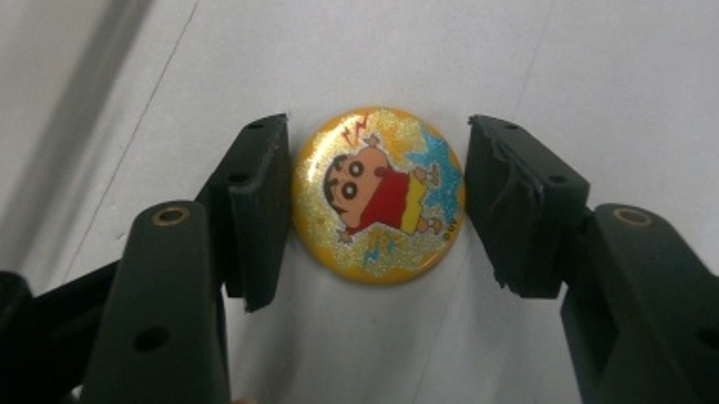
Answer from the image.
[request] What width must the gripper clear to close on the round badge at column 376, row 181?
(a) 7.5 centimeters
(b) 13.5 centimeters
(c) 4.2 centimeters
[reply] c
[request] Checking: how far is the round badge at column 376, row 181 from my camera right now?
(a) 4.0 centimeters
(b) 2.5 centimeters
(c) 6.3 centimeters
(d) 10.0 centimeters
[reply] d
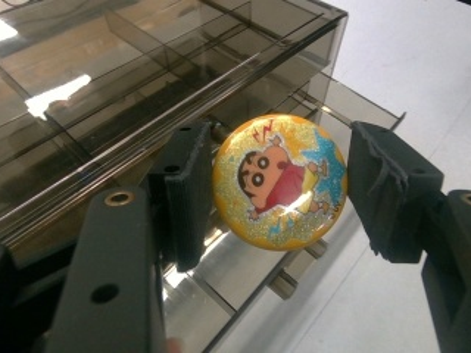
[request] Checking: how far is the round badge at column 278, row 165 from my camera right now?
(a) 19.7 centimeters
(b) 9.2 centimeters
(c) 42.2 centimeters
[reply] b
